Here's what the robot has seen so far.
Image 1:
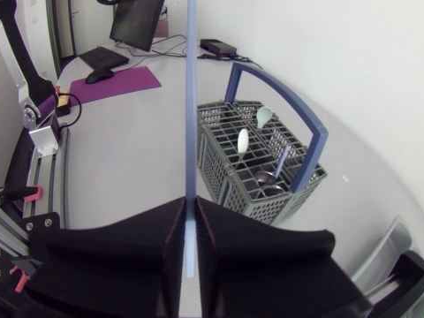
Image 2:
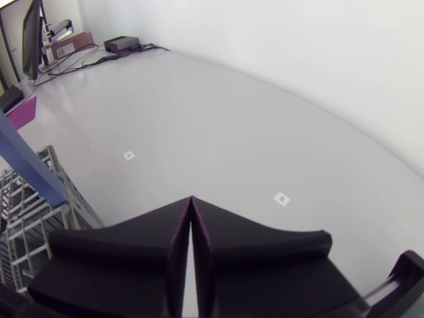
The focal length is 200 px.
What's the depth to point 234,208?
236 millimetres

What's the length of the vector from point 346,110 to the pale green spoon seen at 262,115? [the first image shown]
566 millimetres

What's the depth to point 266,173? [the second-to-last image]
255 millimetres

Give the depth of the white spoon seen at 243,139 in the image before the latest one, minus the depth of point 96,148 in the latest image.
-44 millimetres

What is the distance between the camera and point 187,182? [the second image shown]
265 millimetres

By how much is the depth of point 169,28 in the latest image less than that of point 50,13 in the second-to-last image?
728 millimetres

